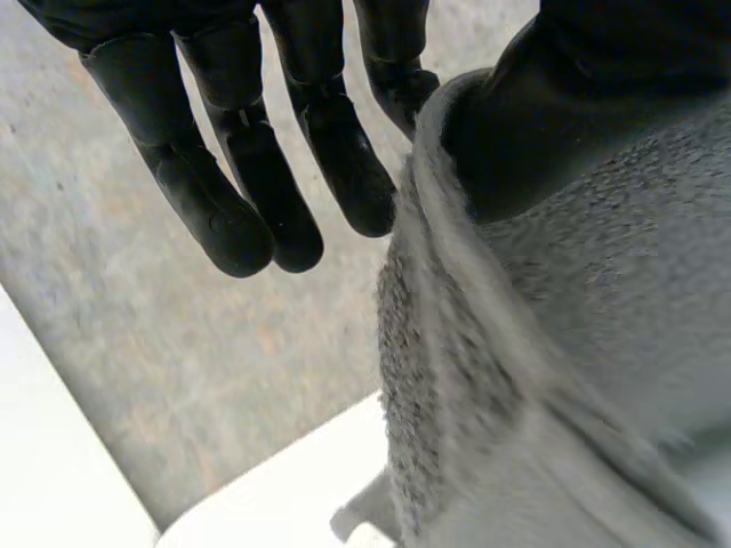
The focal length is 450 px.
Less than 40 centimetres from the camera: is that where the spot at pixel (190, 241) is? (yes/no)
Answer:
No.
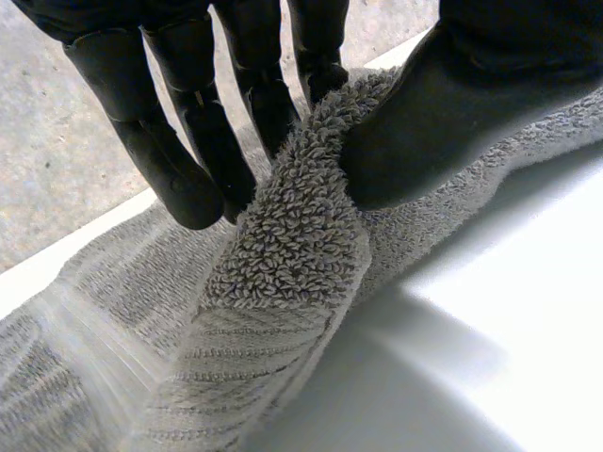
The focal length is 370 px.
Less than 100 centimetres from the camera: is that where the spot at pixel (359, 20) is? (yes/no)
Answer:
Yes.
